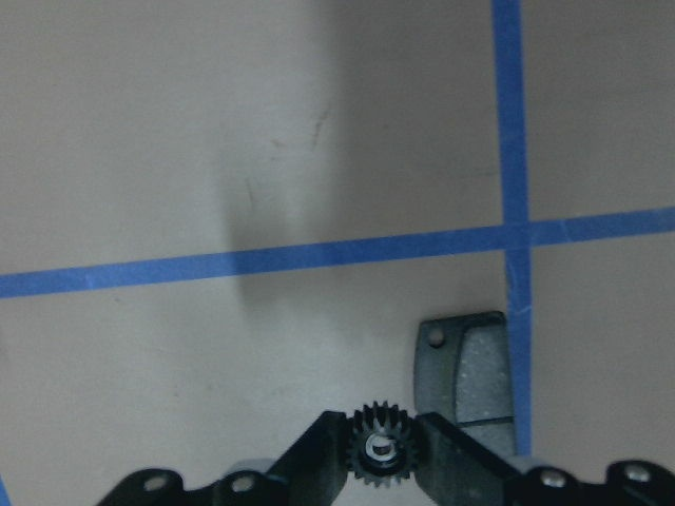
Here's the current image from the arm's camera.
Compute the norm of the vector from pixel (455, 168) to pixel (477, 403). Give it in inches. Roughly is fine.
4 inches

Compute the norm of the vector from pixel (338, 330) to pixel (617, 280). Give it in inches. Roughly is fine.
5 inches

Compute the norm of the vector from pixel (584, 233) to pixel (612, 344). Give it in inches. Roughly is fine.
2 inches

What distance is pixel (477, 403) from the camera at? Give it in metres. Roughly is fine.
Maybe 0.20 metres.

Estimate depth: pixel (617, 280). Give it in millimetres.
About 197 millimetres from the camera.

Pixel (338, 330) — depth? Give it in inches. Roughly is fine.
About 8 inches.

